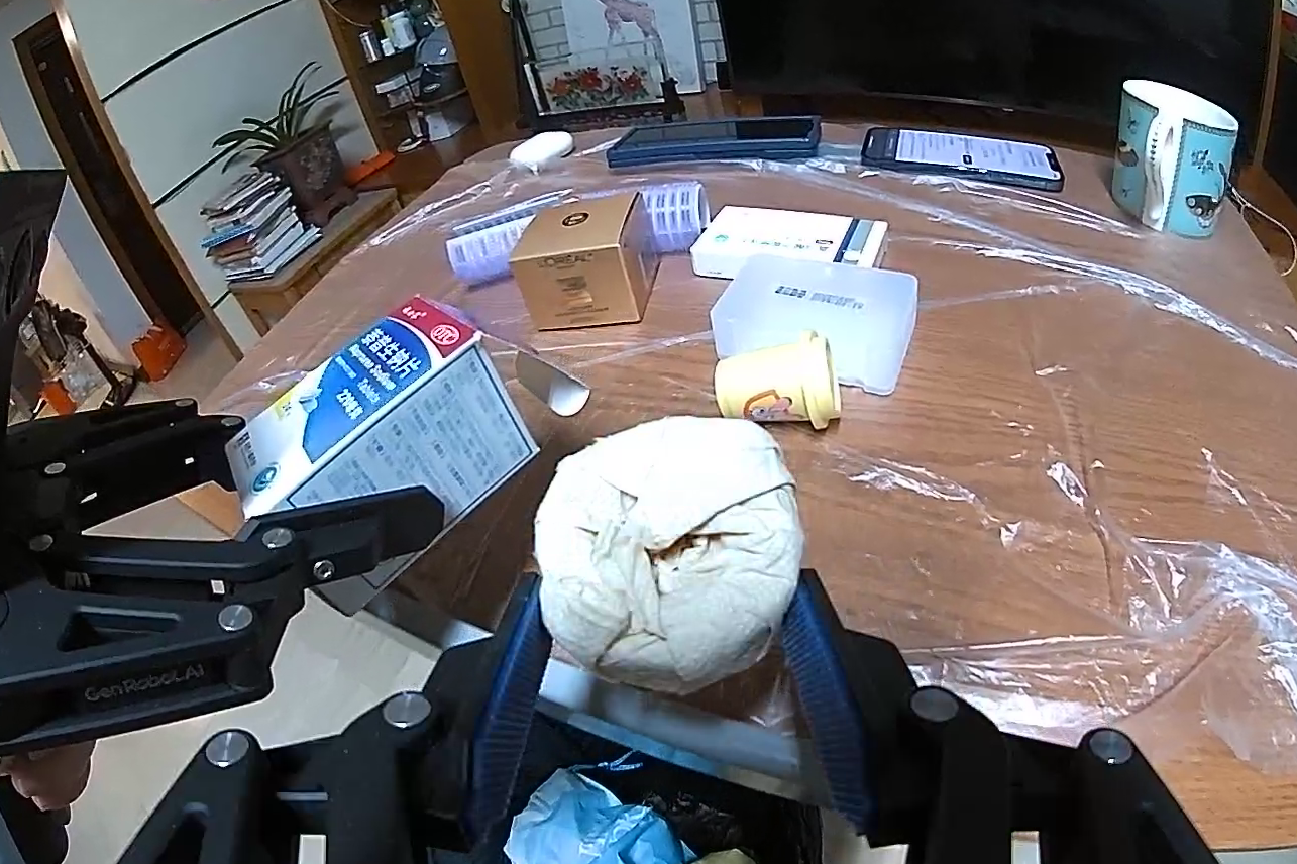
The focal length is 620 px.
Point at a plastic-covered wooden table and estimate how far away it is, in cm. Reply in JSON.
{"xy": [1053, 469], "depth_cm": 19.6}
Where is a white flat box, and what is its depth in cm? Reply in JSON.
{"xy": [787, 242], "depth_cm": 29.9}
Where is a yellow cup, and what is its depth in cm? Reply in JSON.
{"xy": [782, 385], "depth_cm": 21.8}
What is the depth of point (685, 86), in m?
1.558
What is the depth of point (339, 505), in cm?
13.2
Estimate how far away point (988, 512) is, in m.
0.192
